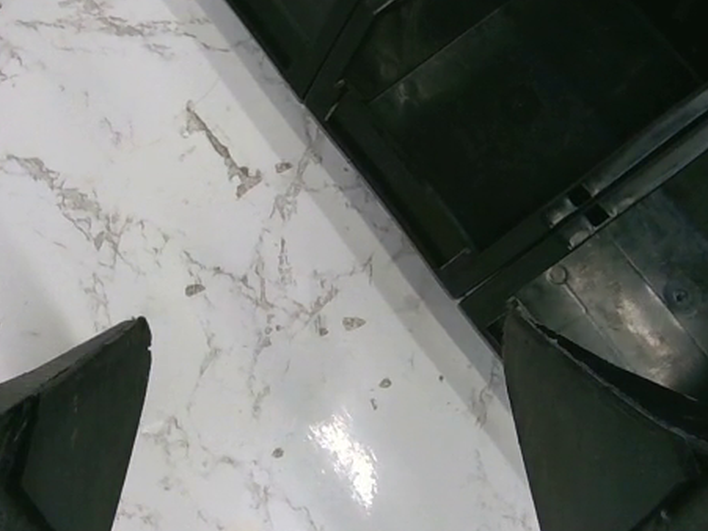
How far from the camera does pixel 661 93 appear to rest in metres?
0.312

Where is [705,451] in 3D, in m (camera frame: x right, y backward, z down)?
(0.040, -0.072, 0.021)

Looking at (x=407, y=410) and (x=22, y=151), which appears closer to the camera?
(x=407, y=410)

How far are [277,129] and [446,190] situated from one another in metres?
0.096

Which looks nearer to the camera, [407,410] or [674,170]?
[674,170]

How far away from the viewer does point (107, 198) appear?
332 millimetres

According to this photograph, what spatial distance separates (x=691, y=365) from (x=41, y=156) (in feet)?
1.164

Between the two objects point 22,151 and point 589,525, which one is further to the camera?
point 22,151

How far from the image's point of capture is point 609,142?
31.2cm

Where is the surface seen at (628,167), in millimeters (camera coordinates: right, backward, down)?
(102, -230, -36)

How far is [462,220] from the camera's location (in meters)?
0.313

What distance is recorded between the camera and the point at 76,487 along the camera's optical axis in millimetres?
105

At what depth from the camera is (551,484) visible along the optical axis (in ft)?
0.391

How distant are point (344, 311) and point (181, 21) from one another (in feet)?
0.619

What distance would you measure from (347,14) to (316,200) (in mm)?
99

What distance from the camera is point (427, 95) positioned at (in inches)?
12.59

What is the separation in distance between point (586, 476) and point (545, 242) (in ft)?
0.465

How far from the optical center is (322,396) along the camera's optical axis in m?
0.309

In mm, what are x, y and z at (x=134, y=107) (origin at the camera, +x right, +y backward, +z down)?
(-123, -337, -88)

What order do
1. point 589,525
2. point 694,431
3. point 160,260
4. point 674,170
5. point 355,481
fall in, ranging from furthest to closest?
point 160,260
point 355,481
point 674,170
point 589,525
point 694,431

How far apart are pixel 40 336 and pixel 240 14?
200 millimetres

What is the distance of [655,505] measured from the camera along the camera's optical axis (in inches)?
3.23

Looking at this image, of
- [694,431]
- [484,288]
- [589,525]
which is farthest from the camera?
[484,288]
